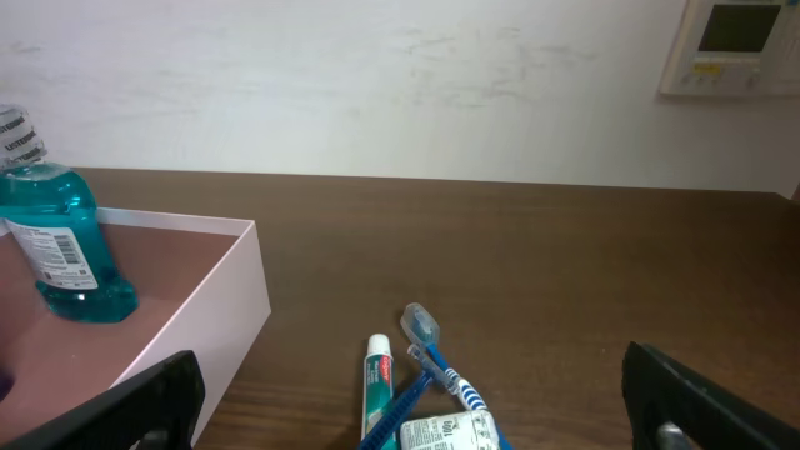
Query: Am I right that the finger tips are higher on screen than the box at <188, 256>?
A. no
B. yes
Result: A
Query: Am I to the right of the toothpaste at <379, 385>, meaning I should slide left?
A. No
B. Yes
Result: B
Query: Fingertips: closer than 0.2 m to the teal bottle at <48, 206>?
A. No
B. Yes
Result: A
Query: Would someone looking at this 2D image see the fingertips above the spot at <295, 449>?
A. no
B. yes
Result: B
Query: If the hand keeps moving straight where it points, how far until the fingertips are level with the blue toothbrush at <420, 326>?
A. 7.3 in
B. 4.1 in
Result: A
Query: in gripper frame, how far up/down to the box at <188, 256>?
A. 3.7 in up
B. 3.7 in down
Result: B
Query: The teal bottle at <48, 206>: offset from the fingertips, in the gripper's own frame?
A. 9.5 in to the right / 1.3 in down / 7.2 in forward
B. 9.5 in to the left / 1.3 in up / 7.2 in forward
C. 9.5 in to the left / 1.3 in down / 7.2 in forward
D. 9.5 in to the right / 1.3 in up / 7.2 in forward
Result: C
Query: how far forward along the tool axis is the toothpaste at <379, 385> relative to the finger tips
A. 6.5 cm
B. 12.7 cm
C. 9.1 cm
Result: B
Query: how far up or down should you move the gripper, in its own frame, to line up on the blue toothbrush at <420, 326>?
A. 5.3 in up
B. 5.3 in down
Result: B
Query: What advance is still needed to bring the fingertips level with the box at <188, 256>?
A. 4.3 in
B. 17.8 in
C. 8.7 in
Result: C
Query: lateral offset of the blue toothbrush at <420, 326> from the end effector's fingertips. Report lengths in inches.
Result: 0.7 in to the right.
